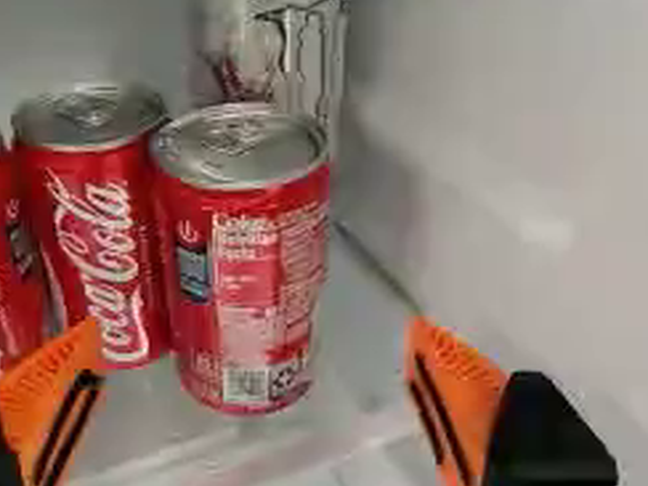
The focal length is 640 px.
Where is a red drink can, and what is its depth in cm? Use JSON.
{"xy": [243, 171], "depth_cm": 18.9}
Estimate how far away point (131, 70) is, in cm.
40.6
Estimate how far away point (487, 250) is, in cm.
23.3
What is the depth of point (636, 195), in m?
0.173
